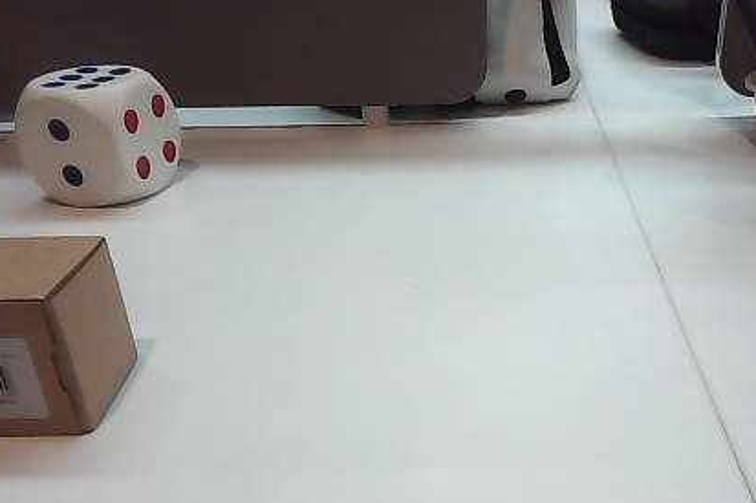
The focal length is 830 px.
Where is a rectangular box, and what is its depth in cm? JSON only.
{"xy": [11, 335], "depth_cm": 34.4}
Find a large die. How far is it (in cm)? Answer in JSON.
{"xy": [97, 127], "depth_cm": 56.3}
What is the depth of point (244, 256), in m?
0.523
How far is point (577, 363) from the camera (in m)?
0.412
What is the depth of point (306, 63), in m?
0.713
